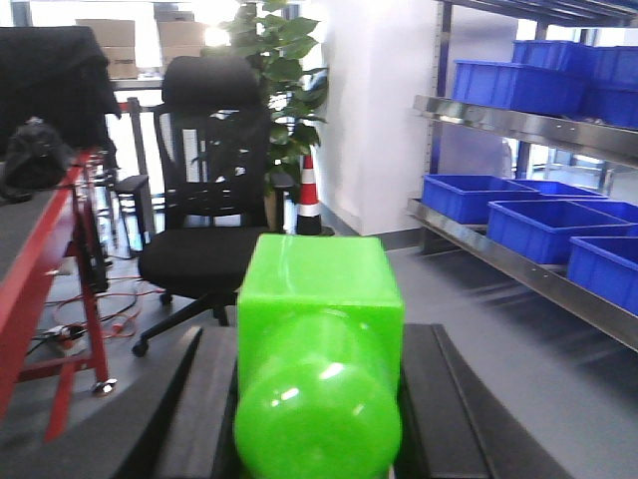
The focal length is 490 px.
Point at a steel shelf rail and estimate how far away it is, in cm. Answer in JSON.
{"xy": [603, 314], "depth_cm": 154.7}
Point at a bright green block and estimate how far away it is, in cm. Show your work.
Position in the image: (320, 304)
Edges: (239, 356), (398, 360)
Span in the image = sqrt((398 - 239)^2 + (360 - 356)^2) = 159 px
Actual span ≈ 2.8 cm
Distance from the camera = focal length * actual span / span in the image = 490 * 2.8 / 159 = 8.6 cm
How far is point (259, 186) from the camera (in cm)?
202.4
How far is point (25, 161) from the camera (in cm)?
132.3
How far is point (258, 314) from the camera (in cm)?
8.8
